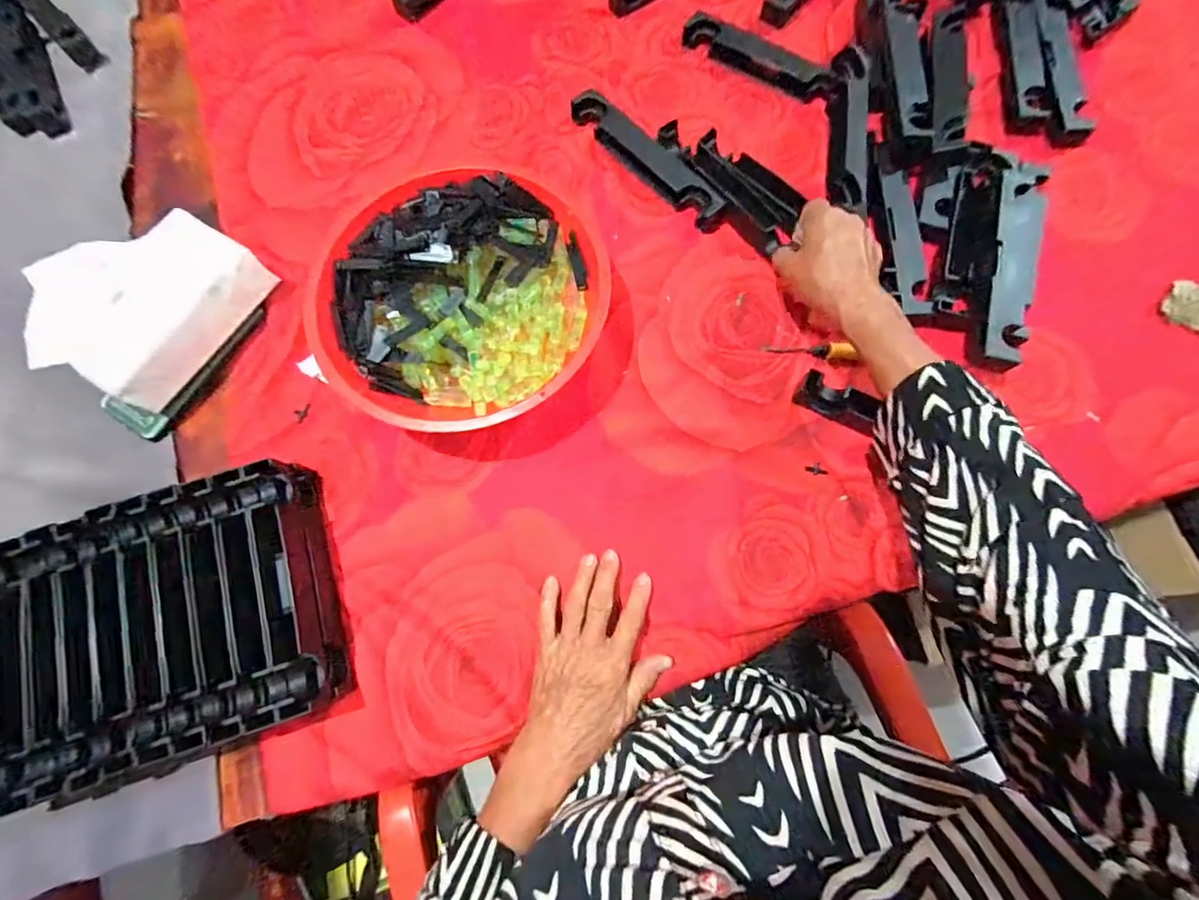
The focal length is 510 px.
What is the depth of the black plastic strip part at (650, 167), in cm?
51.7
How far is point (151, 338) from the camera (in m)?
0.412
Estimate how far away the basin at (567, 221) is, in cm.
45.4
